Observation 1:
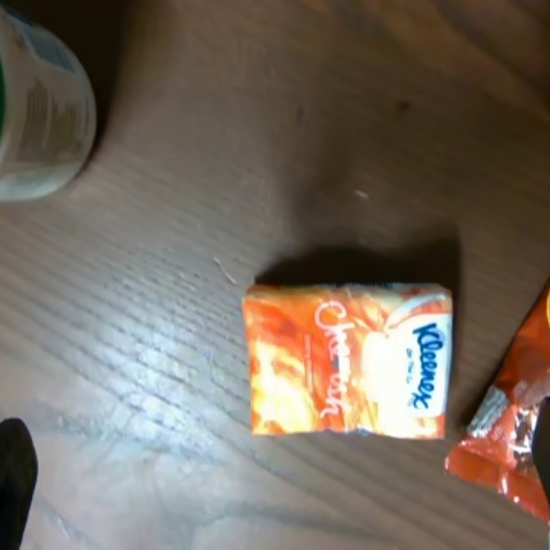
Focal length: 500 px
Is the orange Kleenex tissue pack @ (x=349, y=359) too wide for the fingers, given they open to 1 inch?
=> yes
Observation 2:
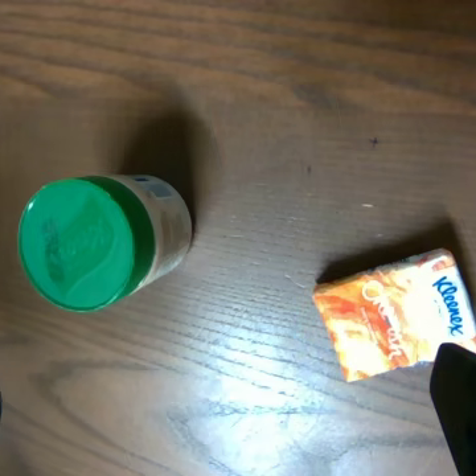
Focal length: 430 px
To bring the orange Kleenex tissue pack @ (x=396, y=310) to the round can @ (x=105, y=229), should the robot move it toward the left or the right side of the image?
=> left
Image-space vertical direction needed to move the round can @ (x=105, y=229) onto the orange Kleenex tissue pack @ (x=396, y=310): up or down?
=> down
